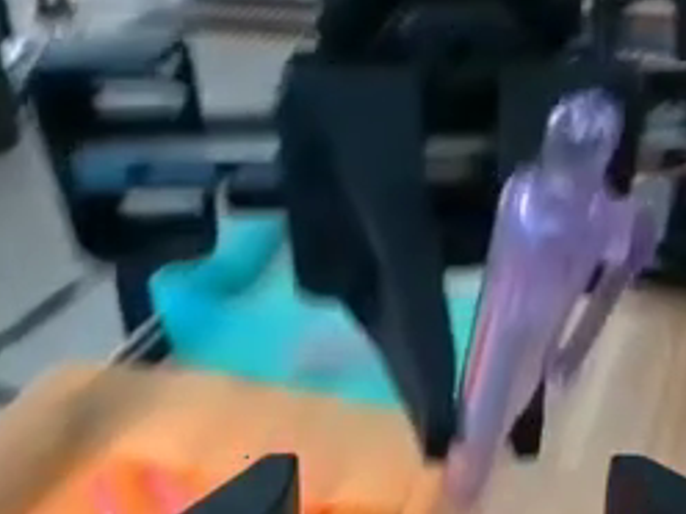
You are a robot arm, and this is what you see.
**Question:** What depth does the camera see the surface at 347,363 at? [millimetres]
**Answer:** About 664 millimetres.

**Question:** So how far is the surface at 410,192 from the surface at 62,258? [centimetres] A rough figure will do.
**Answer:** About 292 centimetres.

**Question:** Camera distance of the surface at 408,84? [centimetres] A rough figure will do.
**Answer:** About 20 centimetres.

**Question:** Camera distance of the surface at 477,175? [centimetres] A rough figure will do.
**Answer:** About 20 centimetres.

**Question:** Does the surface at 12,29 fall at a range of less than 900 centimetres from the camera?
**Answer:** Yes.

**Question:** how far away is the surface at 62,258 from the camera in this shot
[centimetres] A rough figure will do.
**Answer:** About 296 centimetres.

